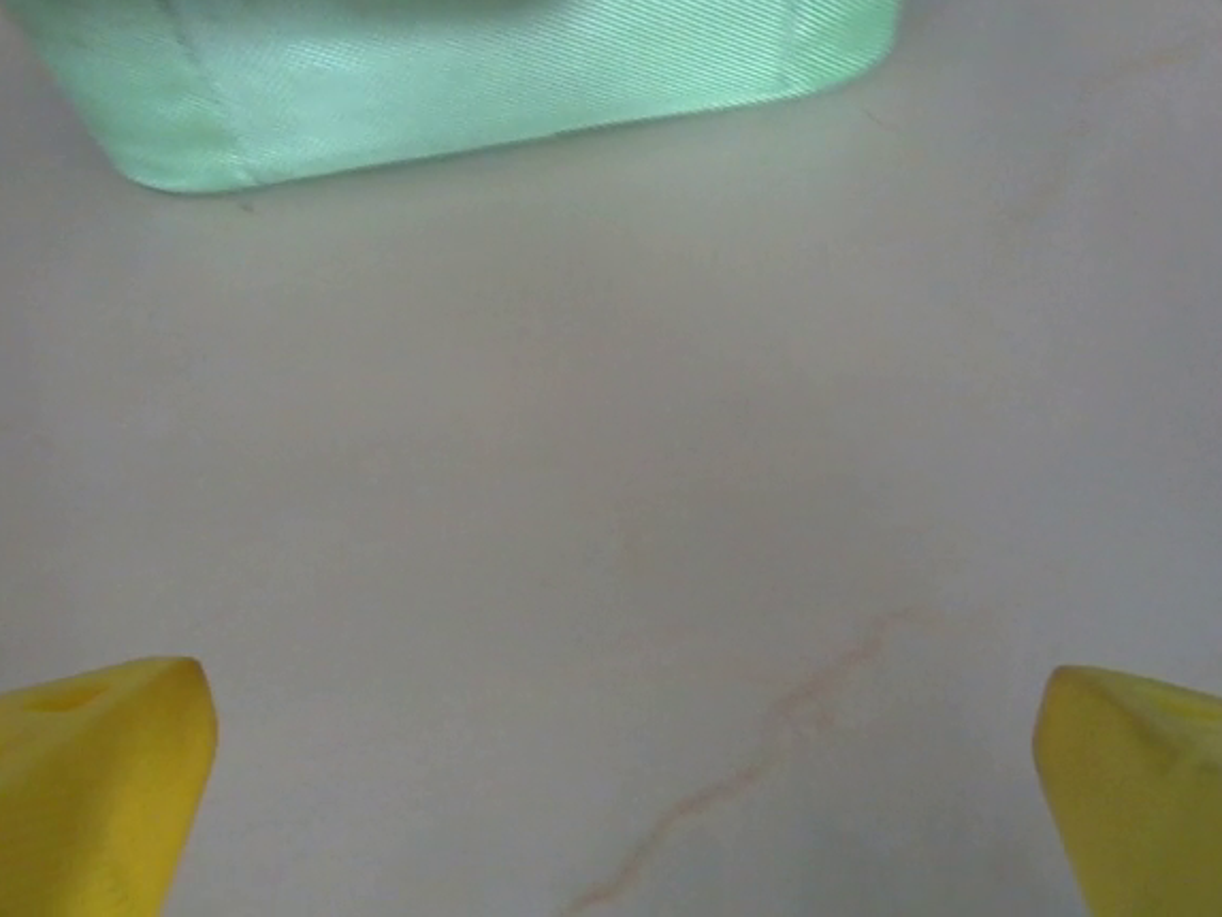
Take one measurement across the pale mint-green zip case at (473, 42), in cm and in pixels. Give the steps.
Actual size ~ 22.9 cm
Edge pixels: (33, 42), (892, 42)
Size in the image = 892 - 33 = 859 px
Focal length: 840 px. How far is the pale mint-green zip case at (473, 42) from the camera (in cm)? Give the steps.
Depth = focal length * actual size / size in the image = 840 * 22.9 / 859 = 22.4 cm
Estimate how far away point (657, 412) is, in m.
0.202
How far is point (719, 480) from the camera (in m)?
0.193
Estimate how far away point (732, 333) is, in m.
0.213
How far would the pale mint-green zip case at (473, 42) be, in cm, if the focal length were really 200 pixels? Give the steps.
Depth = focal length * actual size / size in the image = 200 * 22.9 / 859 = 5.3 cm
